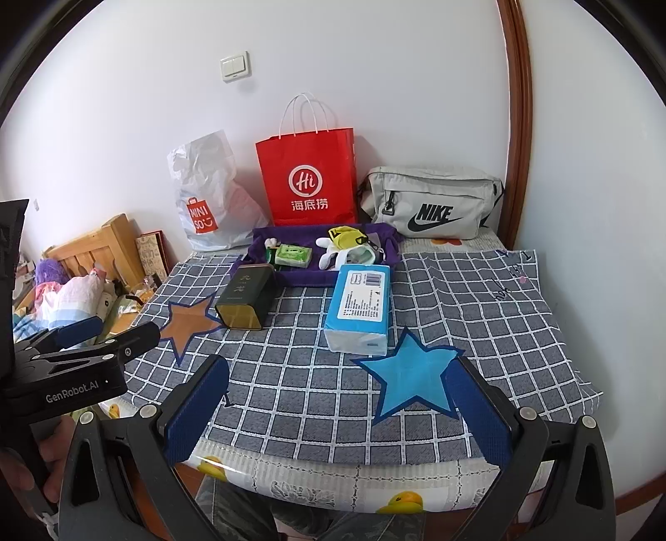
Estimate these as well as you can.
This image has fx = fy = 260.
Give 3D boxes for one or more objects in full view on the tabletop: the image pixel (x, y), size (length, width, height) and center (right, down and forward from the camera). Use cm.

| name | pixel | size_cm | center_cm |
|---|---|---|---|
| blue tissue pack | [356, 320] | [14.5, 8.8, 5.7] | [4.5, 6.3, 40.8] |

